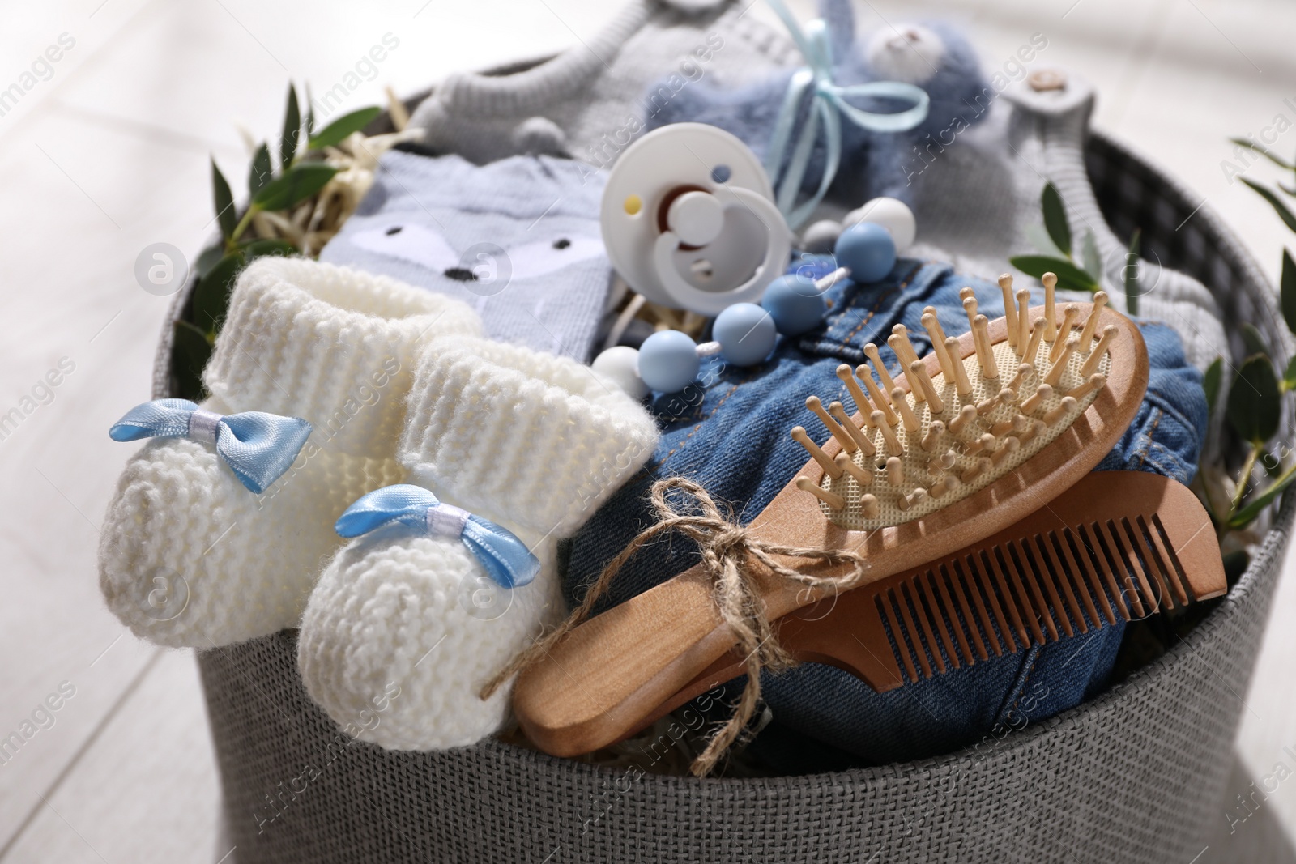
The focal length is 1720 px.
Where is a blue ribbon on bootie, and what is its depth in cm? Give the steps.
Position in the image: (227, 433)
Edges: (118, 420), (300, 451)
Apparent span = √((300 - 118)² + (451 - 420)²) = 185 px
True span ≈ 4.0 cm
Depth = focal length × true span / apparent span = 1720 × 4.0 / 185 = 37.2 cm
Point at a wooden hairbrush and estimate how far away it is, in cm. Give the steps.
Position in the image: (871, 494)
Edges: (524, 727), (1131, 323)
Apparent span = √((1131 - 524)² + (727 - 323)²) = 729 px
True span ≈ 15.6 cm
Depth = focal length × true span / apparent span = 1720 × 15.6 / 729 = 36.8 cm
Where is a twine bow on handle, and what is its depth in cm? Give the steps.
Position in the image: (727, 593)
Edges: (486, 684), (862, 557)
Apparent span = √((862 - 486)² + (684 - 557)²) = 397 px
True span ≈ 8.4 cm
Depth = focal length × true span / apparent span = 1720 × 8.4 / 397 = 36.4 cm
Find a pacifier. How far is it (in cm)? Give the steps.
Position in the image: (693, 219)
Edges: (632, 145), (758, 298)
Apparent span = √((758 - 632)² + (298 - 145)²) = 198 px
True span ≈ 5.2 cm
Depth = focal length × true span / apparent span = 1720 × 5.2 / 198 = 45.2 cm
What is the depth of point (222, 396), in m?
0.393
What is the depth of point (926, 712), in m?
0.385
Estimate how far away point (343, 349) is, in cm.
37.8
